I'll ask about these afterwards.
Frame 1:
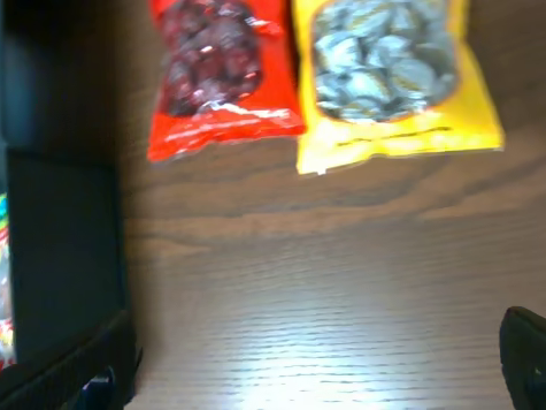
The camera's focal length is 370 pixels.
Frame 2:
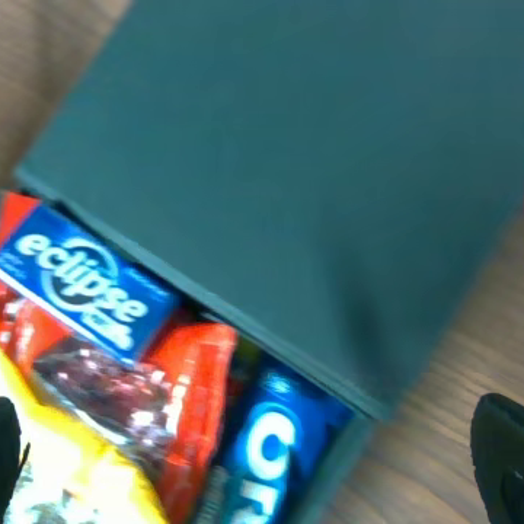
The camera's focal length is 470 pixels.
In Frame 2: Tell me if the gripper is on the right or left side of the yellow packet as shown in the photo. Right
